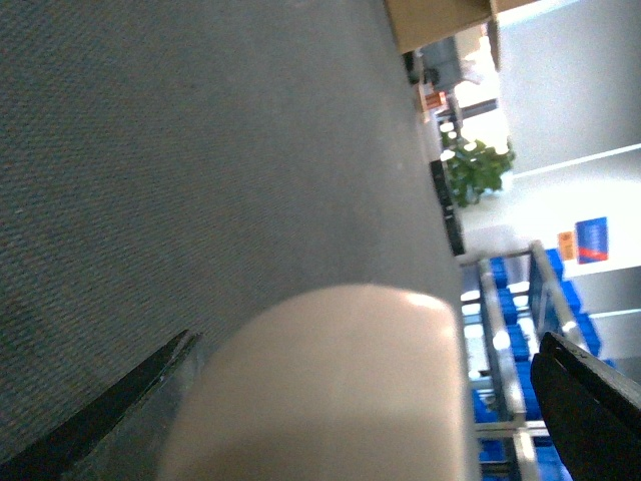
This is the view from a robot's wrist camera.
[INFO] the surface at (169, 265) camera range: 141 mm
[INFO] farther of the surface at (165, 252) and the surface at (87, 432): the surface at (165, 252)
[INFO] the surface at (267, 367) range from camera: 80 mm
